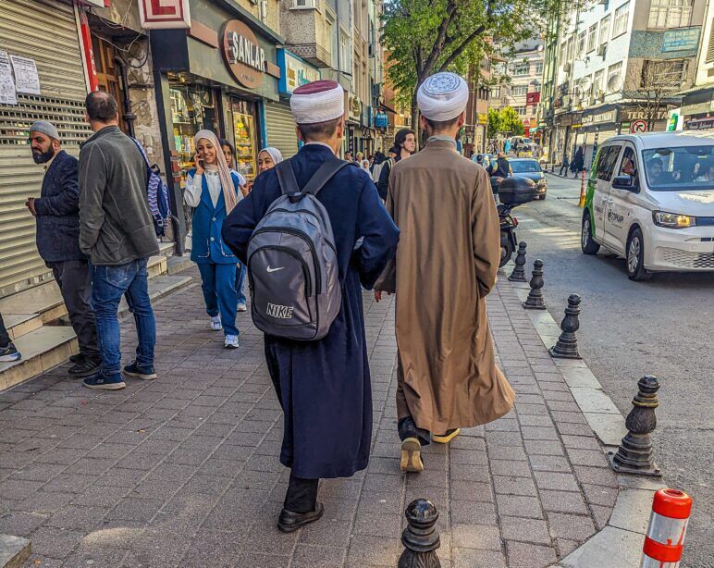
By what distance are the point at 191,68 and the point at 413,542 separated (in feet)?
29.7

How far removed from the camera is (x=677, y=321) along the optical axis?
6.04 meters

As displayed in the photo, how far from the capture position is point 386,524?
265cm

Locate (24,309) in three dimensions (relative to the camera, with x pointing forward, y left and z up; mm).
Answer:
(5250, 3295, -252)

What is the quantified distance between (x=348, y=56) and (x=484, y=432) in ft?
83.9

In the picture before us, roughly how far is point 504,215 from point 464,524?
21.1 feet

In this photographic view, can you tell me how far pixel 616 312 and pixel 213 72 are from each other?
8.17m

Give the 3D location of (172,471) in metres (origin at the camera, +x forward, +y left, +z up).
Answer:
(3.11, 1.08, -1.10)

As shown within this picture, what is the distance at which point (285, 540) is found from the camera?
2537mm

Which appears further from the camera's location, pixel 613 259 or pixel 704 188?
pixel 613 259

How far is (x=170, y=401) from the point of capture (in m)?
4.03

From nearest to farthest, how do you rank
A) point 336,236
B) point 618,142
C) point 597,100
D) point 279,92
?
1. point 336,236
2. point 618,142
3. point 279,92
4. point 597,100

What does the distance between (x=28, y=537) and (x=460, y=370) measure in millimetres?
2384

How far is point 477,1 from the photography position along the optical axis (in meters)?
16.8

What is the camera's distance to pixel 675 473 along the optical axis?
3197 mm

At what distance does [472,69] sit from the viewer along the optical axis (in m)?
29.3

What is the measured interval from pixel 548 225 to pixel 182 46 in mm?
9950

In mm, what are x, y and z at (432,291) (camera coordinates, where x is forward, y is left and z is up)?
(3084, -439, -46)

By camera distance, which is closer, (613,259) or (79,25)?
(79,25)

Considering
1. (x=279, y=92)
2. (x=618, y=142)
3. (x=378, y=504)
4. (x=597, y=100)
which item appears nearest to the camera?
(x=378, y=504)

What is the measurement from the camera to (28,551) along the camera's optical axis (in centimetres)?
240

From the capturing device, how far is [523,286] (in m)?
7.75
